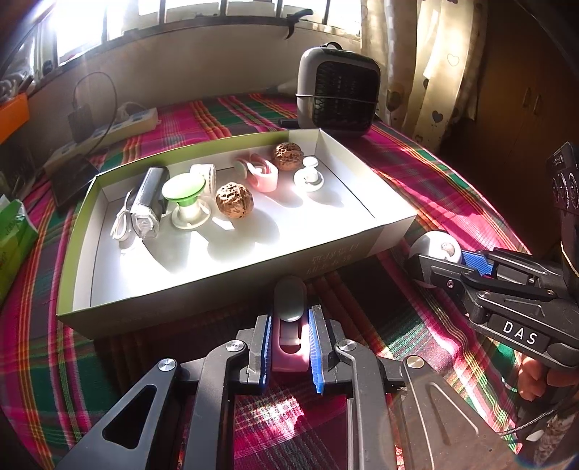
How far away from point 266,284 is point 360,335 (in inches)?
2.53

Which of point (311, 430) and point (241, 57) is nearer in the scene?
point (311, 430)

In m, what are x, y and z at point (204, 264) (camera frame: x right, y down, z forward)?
(-0.057, 0.012, 0.141)

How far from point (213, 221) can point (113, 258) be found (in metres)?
0.09

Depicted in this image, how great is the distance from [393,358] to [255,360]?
90 mm

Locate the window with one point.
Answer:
(202, 11)

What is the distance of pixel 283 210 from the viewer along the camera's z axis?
0.18 metres

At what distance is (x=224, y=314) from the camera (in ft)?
0.40

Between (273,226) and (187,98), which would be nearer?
(273,226)

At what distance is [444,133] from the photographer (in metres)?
0.66

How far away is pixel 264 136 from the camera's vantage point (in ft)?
0.67

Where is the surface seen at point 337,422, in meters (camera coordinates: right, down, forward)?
(0.026, 0.093, 0.089)

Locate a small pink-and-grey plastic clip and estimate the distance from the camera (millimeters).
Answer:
[288, 325], 103 millimeters

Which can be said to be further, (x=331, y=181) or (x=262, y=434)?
(x=331, y=181)

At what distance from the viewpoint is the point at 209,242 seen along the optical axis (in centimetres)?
15.4

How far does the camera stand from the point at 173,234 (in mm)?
154

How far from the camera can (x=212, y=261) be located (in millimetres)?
143

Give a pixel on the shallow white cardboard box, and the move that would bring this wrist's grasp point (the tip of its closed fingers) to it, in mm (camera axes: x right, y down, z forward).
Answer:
(232, 248), offset (-39, -33, 21)

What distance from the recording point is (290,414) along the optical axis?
0.09m

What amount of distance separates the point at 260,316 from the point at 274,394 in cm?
4.5
